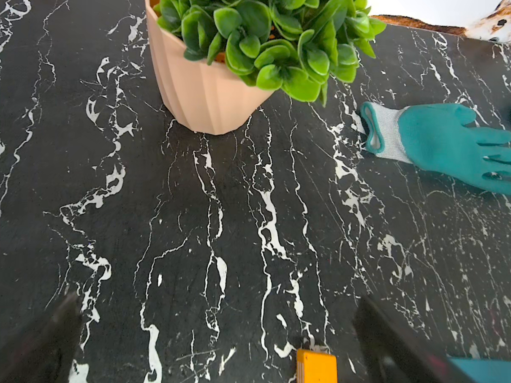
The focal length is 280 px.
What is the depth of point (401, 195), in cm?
32.2
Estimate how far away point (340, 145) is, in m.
0.333
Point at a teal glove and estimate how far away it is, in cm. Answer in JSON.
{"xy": [449, 145], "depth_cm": 33.3}
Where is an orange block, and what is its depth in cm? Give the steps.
Position in the image: (316, 380)
Edges: (296, 379), (337, 379)
Apparent size = 337 - 296 = 41 px
Actual size ≈ 3.3 cm
Distance from the camera = focal length * actual size / apparent size = 280 * 3.3 / 41 = 22.5 cm
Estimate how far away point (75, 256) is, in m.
0.231
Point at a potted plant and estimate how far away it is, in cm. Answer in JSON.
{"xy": [241, 35], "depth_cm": 16.9}
